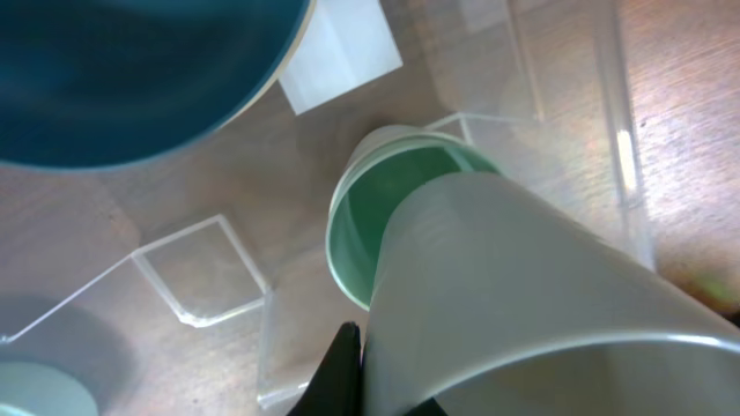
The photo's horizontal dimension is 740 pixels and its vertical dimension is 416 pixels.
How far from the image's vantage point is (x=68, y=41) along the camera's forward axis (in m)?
0.185

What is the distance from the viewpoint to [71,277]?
0.879 ft

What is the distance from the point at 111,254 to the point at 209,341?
3.84 inches

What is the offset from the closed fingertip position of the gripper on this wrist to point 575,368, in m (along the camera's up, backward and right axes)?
(-0.011, -0.009, 0.058)

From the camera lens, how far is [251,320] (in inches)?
11.49

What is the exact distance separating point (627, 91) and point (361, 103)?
17.6 centimetres

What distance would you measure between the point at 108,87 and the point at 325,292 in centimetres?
18.8

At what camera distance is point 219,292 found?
0.920 ft

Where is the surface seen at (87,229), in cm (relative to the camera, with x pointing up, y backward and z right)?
(-1.4, -25.5, -19.5)

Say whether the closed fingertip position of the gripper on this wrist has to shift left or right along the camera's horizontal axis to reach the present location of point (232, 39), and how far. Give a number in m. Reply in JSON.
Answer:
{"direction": "left", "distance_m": 0.066}

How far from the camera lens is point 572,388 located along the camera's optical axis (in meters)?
0.103

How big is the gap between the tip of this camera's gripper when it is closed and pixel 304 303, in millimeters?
204

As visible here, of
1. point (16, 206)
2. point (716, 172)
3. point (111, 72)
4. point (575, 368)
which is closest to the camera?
point (575, 368)

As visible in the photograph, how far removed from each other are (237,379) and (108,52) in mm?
256

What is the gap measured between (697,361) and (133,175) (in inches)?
11.18

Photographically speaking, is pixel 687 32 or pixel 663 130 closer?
pixel 687 32

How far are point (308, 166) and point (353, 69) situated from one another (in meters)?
0.068

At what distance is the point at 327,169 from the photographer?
25.1 cm

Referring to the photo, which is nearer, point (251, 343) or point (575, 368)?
point (575, 368)

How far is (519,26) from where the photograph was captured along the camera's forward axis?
226mm

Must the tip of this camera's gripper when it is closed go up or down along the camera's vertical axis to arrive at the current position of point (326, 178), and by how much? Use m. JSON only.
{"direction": "up", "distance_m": 0.054}

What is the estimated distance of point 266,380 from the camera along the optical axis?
315mm

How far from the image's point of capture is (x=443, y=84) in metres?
0.236

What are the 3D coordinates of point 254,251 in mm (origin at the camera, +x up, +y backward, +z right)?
(-30, -270, -84)

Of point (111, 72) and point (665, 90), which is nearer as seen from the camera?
point (111, 72)

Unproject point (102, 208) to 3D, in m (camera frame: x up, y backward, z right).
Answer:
(0.000, -0.250, -0.181)

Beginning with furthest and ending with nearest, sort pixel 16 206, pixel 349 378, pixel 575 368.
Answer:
1. pixel 16 206
2. pixel 575 368
3. pixel 349 378
